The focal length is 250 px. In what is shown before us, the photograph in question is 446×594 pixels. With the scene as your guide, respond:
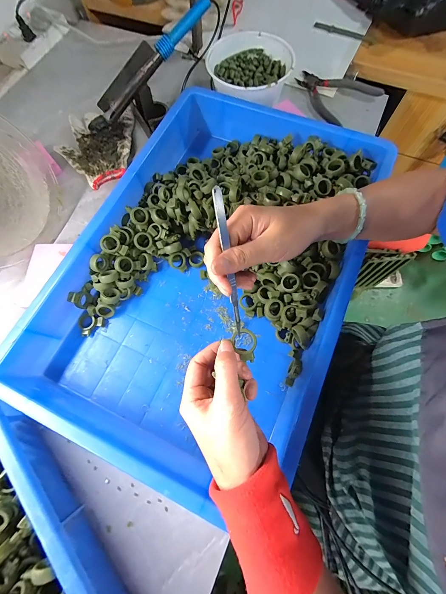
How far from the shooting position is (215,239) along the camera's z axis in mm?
226

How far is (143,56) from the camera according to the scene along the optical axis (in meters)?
0.431

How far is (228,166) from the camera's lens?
1.479 feet

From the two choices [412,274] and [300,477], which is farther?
[412,274]

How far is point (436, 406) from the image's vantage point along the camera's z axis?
0.205m

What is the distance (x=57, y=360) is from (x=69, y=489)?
0.171 m

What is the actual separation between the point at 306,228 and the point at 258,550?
0.879 ft

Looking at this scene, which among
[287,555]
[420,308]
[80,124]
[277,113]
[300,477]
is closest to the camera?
[287,555]

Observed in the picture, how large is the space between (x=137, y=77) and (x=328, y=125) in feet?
1.116

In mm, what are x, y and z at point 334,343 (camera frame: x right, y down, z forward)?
(135, 56, 304)

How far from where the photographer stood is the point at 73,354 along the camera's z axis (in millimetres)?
381

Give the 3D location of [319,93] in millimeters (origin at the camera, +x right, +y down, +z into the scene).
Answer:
(214, -453, 558)

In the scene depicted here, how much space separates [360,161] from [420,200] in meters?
0.148

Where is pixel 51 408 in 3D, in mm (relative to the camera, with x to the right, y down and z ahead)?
(-200, 131, 294)

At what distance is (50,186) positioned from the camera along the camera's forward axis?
424mm

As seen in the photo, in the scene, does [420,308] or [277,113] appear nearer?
[277,113]

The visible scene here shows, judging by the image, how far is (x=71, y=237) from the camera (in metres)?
0.450

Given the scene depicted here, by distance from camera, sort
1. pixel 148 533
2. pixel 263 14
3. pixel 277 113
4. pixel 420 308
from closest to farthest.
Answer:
pixel 148 533 < pixel 277 113 < pixel 263 14 < pixel 420 308

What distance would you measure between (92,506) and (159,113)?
663 millimetres

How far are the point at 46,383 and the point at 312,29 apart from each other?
954mm

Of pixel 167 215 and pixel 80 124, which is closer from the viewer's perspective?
pixel 167 215

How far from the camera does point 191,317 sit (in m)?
0.391

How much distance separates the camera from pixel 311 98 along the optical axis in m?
0.547
